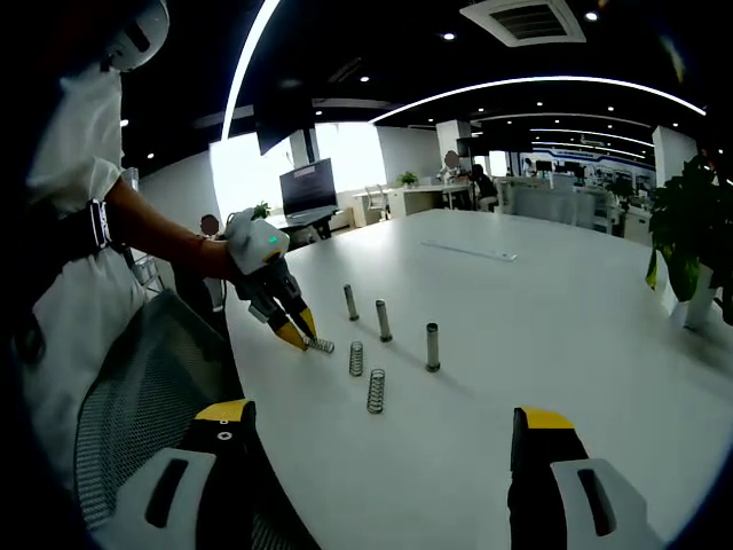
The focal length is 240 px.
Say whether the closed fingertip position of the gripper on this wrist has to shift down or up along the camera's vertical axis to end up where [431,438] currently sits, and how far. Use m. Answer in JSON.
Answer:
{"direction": "down", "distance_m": 0.065}

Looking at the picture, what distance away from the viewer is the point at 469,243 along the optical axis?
2.169 feet

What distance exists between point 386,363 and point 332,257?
0.503 metres

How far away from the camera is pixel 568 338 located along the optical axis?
24.8 centimetres

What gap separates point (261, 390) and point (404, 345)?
0.193m

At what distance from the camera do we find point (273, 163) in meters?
3.583

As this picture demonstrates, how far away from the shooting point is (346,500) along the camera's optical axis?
0.138m

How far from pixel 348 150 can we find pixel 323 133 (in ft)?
2.150

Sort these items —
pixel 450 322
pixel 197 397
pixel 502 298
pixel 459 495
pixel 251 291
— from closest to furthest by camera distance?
pixel 459 495, pixel 197 397, pixel 251 291, pixel 450 322, pixel 502 298

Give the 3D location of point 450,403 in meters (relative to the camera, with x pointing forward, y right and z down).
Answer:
(0.213, 0.072, 0.108)

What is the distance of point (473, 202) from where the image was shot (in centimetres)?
375.3

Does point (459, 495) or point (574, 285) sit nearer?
point (459, 495)

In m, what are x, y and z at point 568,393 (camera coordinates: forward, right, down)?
(0.179, 0.200, 0.104)

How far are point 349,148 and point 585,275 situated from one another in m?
5.064

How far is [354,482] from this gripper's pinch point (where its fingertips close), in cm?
9.8

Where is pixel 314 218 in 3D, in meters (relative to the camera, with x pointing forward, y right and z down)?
(0.935, -0.255, -0.305)

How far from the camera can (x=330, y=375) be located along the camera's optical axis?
277 millimetres

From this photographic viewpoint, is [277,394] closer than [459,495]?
No

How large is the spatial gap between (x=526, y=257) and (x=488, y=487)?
1.752 ft

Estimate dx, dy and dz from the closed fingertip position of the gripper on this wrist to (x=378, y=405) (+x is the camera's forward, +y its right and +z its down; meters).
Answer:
(0.099, -0.003, 0.049)

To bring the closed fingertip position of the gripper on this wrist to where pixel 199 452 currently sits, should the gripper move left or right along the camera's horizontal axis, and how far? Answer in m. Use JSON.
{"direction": "left", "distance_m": 0.065}

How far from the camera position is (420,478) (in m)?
0.150

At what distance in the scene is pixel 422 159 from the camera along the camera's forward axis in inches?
213.12

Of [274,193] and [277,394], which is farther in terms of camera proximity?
[274,193]

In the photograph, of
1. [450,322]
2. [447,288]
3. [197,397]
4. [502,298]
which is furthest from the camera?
[447,288]

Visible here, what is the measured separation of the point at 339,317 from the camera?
395 mm

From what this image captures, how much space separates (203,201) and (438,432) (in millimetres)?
4377
